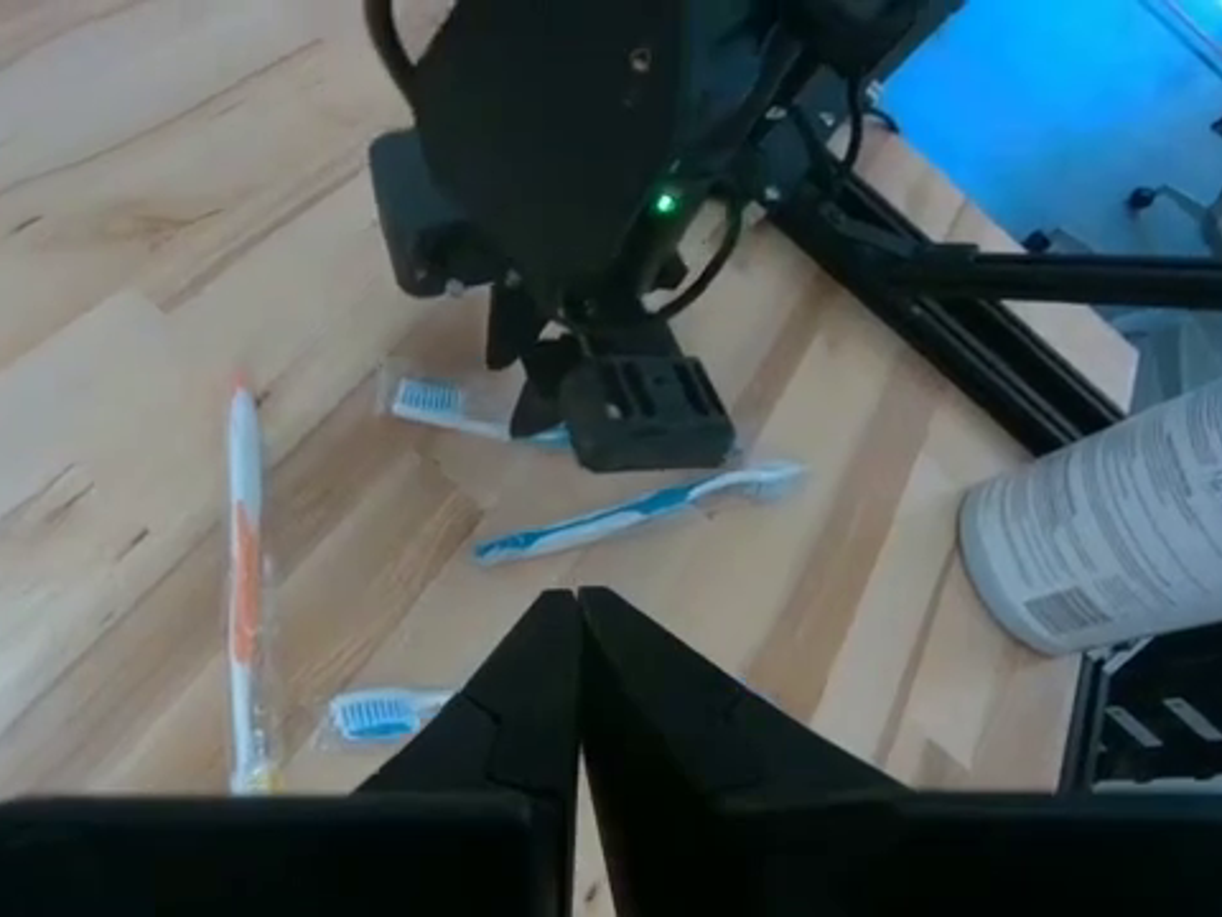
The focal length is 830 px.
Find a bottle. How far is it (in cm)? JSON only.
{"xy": [1144, 536], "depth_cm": 37.6}
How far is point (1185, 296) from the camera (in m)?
0.42
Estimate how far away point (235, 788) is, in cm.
27.1
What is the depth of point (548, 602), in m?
0.10
